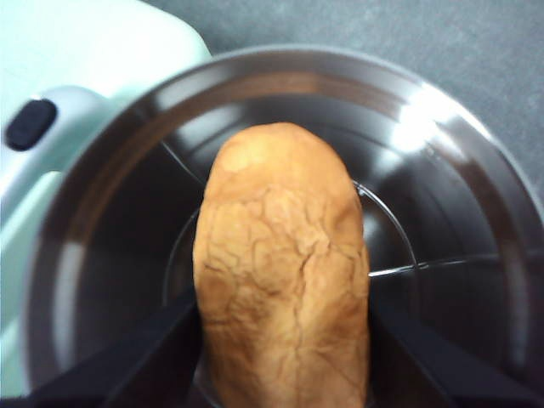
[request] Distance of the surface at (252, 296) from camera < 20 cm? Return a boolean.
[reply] true
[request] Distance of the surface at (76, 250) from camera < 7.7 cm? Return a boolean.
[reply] false
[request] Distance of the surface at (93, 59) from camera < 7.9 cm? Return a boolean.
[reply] false
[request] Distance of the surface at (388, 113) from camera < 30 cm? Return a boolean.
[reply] true
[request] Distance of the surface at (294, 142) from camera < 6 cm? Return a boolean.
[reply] false
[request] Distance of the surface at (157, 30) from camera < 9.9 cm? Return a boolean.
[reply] false
